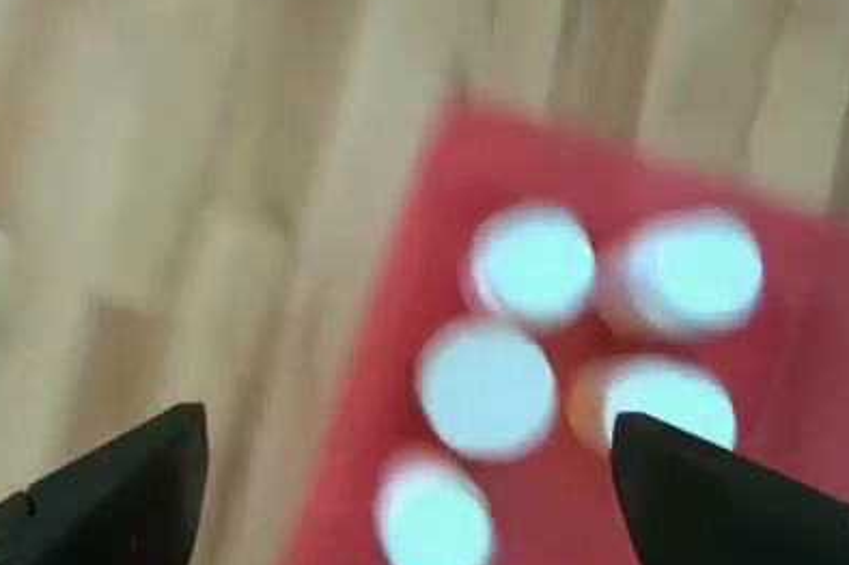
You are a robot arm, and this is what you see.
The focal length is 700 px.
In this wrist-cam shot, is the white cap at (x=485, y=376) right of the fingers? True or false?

True

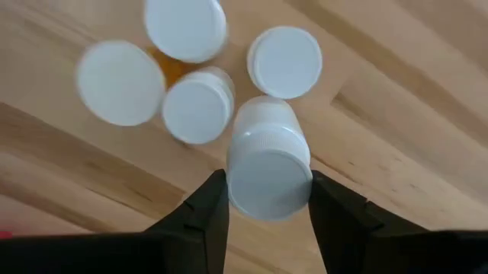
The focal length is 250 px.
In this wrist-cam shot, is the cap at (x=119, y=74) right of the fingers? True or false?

False

